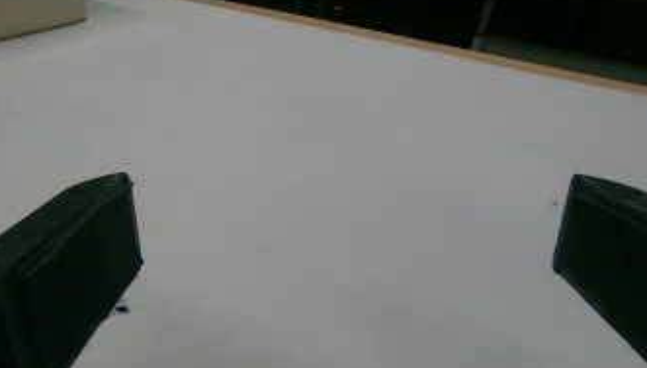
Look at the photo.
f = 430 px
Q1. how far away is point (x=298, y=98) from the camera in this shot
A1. Maybe 31.3cm.

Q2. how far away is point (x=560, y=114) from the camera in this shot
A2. Maybe 32.8cm.

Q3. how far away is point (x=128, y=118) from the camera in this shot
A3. Maybe 27.0cm.

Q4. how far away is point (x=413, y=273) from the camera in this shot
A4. Maybe 18.2cm.

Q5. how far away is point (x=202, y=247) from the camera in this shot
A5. Maybe 18.3cm.

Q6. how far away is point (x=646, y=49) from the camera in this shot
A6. Maybe 138.2cm.

